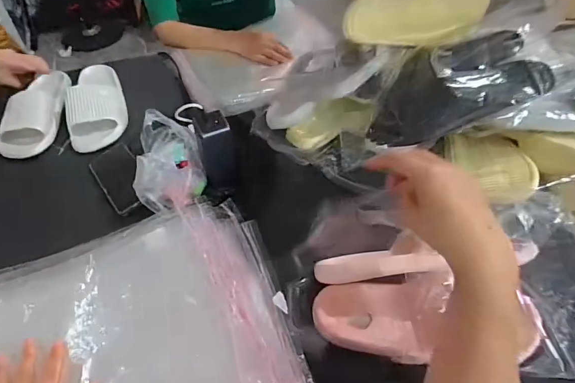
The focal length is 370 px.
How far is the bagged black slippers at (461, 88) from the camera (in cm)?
58.6
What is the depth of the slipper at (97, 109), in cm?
79.5
